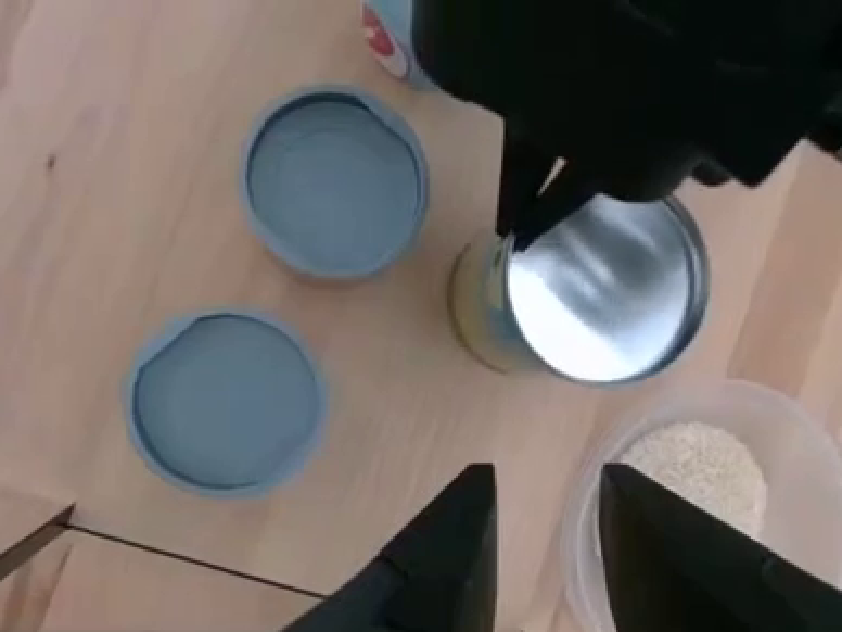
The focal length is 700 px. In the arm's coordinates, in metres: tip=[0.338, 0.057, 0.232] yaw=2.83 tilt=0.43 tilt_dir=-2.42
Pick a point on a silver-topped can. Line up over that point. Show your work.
Silver-topped can: at (576, 307)
Spot straight below the gripper: (400, 434)
Error right in the image ≈ 0.045 m
Error up in the image ≈ 0.045 m
Image right, in the arm's axes = (cos(yaw), sin(yaw)) = (cos(2.83), sin(2.83)) = (-0.952, 0.307)
Image up, in the arm's axes = (-sin(yaw), cos(yaw)) = (-0.307, -0.952)
Move = error right × image right + error up × image up = 0.045 × (-0.952, 0.307) + 0.045 × (-0.307, -0.952) = (-0.057, -0.029) m
Goal = tip + move = (0.338, 0.057) + (-0.057, -0.029) = (0.281, 0.028) m
Distance to move = √((-0.057)² + (-0.029)²) = 0.064 m
Lined up before the move (within 0.02 m)? 0.064 ≥ 0.02, so no
